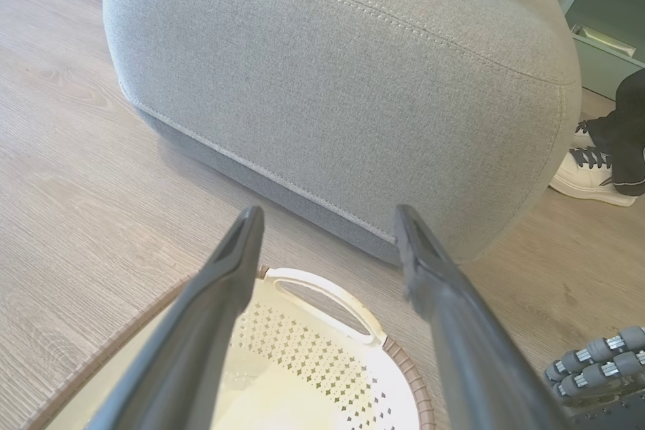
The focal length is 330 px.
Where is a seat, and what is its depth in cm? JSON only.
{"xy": [341, 77], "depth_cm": 31.4}
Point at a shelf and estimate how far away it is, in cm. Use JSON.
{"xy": [639, 3], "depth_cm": 121.2}
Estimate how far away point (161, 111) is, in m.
0.447
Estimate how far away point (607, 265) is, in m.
0.637
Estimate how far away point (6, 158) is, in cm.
48.0
